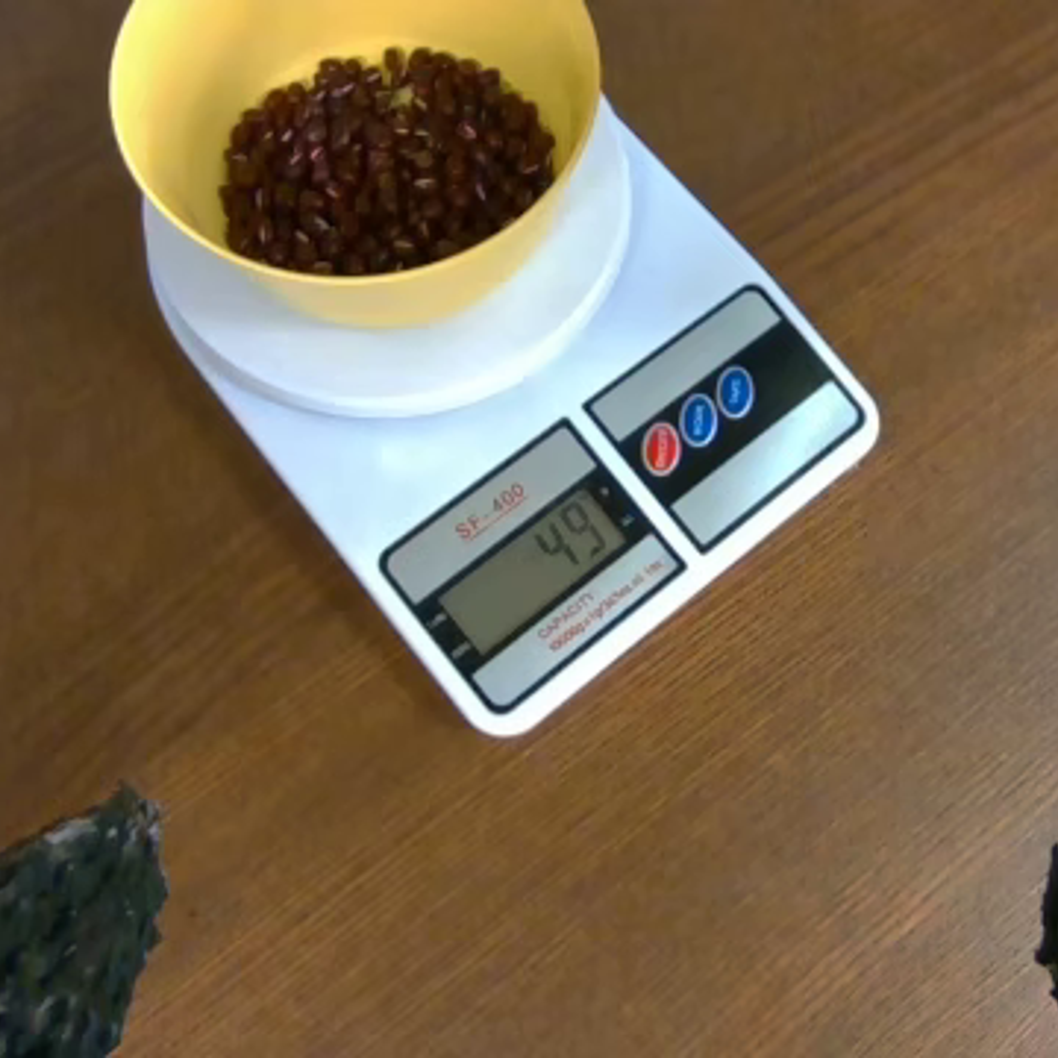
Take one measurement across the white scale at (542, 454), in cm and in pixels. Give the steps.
True span ≈ 15.1 cm
Edges: (301, 498), (687, 190)
Apparent span = √((687 − 301)² + (498 − 190)²) = 494 px
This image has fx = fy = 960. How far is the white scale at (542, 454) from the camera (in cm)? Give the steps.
Depth = focal length × true span ÷ apparent span = 960 × 15.1 ÷ 494 = 29.3 cm
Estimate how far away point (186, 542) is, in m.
0.284
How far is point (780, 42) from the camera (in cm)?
34.8
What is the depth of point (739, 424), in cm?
28.4
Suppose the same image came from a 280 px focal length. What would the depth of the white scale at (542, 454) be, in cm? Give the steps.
Depth = focal length × true span ÷ apparent span = 280 × 15.1 ÷ 494 = 8.6 cm
